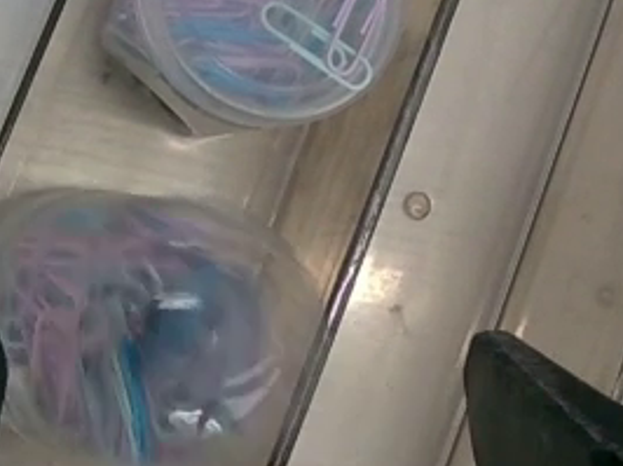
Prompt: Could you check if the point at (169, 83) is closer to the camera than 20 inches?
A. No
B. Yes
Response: B.

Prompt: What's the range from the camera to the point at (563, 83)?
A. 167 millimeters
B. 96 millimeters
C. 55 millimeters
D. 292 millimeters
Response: D.

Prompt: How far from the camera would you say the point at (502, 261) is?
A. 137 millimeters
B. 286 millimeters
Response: B.

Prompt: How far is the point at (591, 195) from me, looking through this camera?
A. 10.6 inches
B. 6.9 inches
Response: A.

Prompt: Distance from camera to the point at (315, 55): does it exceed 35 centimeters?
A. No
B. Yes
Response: A.

